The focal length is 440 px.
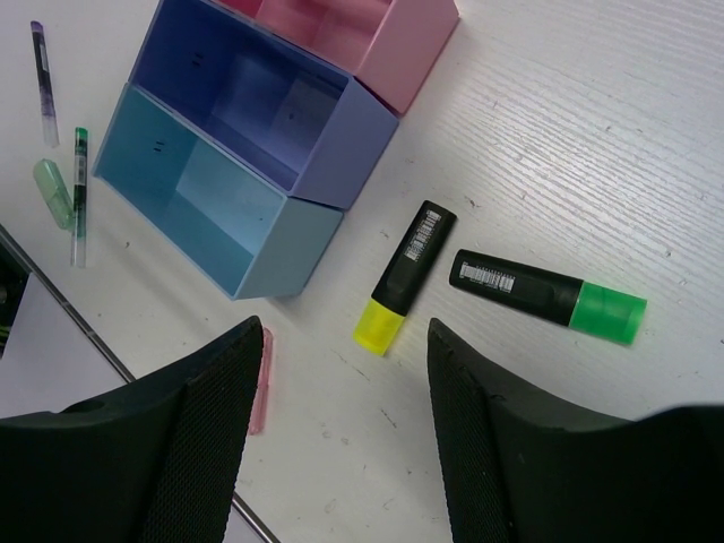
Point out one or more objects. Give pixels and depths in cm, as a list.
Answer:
- yellow-capped highlighter (406,275): 28.3 cm
- green-capped highlighter (549,294): 24.5 cm
- light blue tray (194,187): 38.0 cm

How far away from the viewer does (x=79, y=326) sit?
1.492 feet

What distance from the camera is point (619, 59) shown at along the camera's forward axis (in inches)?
9.56

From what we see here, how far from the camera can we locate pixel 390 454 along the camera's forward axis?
0.996ft

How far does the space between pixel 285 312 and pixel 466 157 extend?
17.3 cm

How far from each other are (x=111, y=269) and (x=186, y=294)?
0.106 meters

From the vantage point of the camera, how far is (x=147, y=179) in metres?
0.363

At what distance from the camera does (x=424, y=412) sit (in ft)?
0.960

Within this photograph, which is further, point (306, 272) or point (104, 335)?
point (104, 335)

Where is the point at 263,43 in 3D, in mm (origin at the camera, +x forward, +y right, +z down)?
(304, -69, -162)

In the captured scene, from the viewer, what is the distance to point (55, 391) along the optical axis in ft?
1.552

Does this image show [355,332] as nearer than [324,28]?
Yes

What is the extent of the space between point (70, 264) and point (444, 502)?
43.3 centimetres

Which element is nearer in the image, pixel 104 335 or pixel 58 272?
pixel 104 335

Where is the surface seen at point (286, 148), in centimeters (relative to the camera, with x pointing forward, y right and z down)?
(33.5, -5.7, -9.8)

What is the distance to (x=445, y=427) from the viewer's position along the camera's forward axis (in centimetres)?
11.5

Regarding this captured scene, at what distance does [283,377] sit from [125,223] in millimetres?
228

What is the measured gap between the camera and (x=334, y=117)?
241 millimetres
